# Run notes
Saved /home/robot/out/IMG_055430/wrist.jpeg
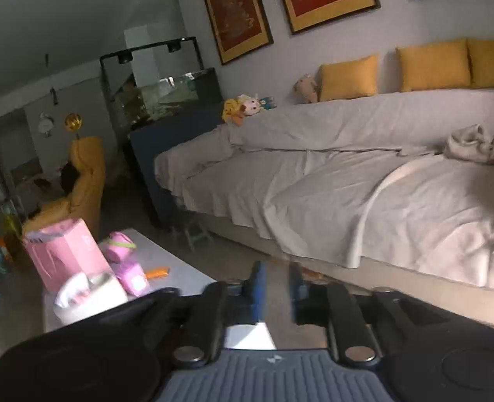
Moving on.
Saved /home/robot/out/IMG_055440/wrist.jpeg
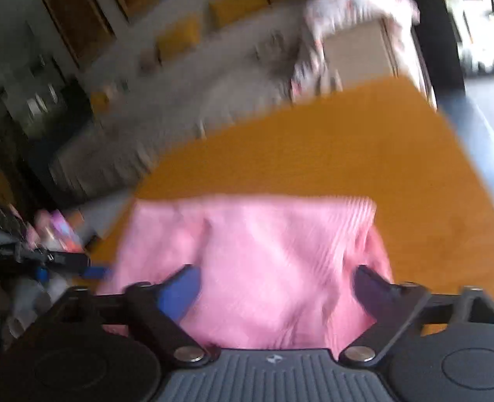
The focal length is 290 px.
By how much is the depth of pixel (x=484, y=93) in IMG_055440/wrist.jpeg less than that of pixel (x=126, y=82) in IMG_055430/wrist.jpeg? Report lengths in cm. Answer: 138
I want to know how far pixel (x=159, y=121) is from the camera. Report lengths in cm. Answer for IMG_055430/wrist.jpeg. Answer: 222
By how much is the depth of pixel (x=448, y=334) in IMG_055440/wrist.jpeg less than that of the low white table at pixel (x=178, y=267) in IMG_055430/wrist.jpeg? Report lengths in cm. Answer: 89
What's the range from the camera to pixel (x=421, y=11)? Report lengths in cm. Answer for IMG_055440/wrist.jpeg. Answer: 98
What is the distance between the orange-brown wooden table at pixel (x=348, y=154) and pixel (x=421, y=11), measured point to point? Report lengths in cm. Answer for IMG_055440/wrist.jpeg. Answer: 128
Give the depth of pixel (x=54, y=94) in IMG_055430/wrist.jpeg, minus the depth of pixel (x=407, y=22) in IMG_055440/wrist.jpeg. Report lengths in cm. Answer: 308
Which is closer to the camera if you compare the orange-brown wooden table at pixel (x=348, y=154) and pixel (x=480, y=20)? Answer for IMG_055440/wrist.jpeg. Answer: orange-brown wooden table at pixel (x=348, y=154)
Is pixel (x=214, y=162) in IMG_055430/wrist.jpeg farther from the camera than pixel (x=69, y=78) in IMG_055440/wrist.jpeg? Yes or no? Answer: no
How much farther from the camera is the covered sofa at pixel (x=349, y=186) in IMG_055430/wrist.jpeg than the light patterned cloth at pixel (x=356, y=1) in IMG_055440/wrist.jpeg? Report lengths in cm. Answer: 35
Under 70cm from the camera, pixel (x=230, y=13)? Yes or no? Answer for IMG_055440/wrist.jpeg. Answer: no
